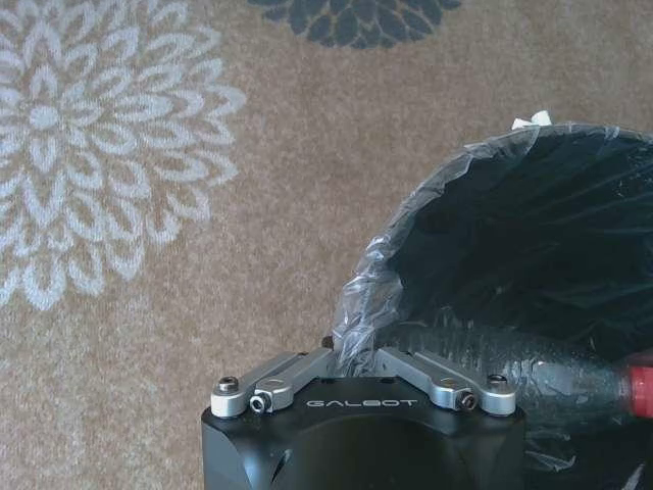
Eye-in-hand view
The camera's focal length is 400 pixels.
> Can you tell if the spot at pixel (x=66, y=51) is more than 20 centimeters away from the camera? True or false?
True.
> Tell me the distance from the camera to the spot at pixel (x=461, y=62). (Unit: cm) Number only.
55.1
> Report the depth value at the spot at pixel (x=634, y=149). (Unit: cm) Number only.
19.6
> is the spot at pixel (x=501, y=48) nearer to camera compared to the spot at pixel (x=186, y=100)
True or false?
False.
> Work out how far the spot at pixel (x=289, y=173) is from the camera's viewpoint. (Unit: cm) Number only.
48.1
